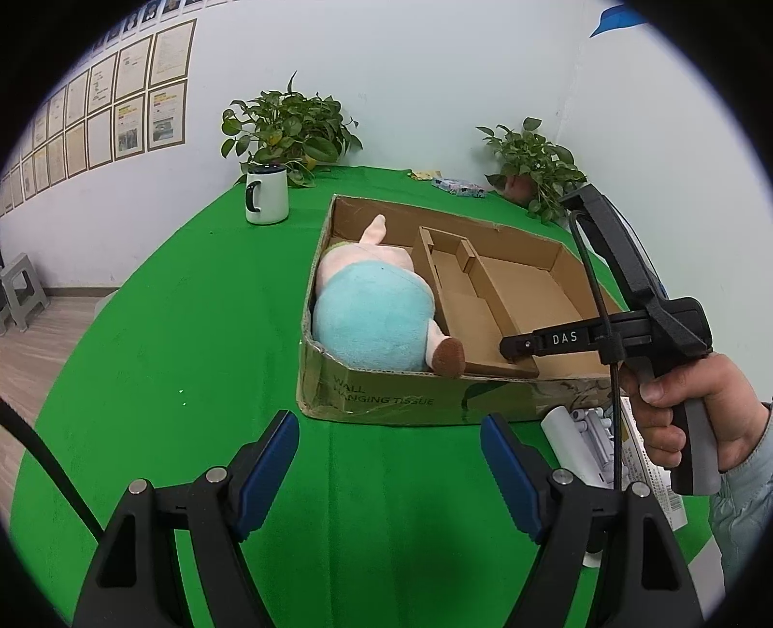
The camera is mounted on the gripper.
from the camera's view, the light blue outfit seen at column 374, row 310 is, relative to the large cardboard box seen at column 516, row 293, on the left.
the large cardboard box seen at column 516, row 293 is the destination; in depth from the camera, the light blue outfit goes farther
